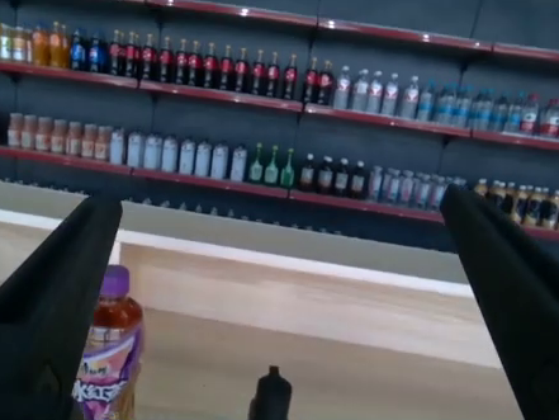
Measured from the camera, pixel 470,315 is 60.7cm away.
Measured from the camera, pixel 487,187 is 190.9cm away.
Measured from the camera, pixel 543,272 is 9.3cm away.
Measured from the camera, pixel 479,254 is 10.6cm away.
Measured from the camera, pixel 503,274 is 9.7cm away.
